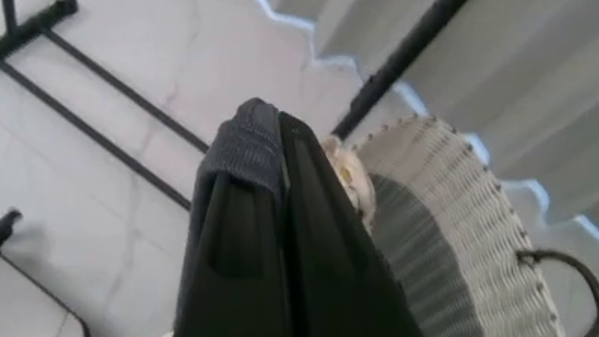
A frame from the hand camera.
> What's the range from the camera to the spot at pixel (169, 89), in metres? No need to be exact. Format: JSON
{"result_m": 1.16}
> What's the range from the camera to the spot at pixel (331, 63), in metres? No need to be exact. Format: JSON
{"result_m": 1.42}
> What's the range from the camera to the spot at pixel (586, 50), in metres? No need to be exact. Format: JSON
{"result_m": 1.15}
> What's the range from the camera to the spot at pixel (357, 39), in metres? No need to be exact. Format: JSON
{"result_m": 1.36}
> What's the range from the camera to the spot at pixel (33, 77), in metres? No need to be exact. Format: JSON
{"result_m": 1.03}
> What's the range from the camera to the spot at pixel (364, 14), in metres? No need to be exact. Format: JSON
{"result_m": 1.28}
